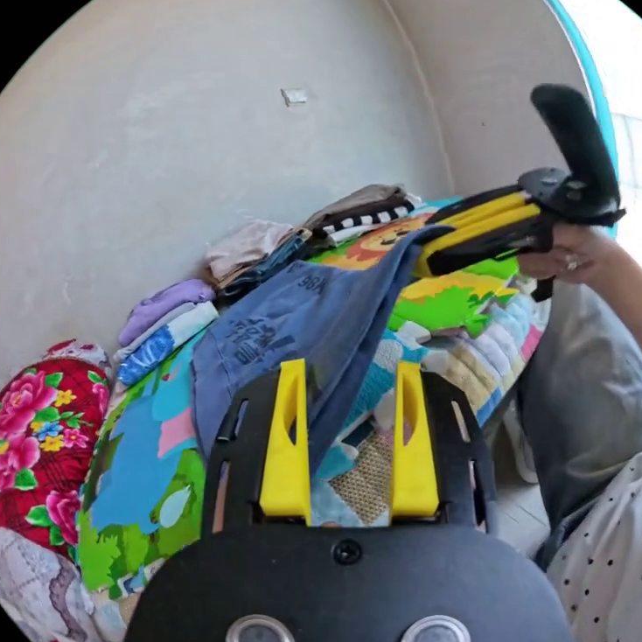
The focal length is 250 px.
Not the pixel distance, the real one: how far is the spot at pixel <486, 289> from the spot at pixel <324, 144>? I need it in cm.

Around 114.5 cm

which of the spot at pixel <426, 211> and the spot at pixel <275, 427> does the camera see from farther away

The spot at pixel <426, 211>

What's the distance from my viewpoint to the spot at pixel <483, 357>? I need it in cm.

Around 26.1 cm

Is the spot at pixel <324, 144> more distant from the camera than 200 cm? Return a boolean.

False

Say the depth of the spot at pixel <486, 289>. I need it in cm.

Around 30.7 cm

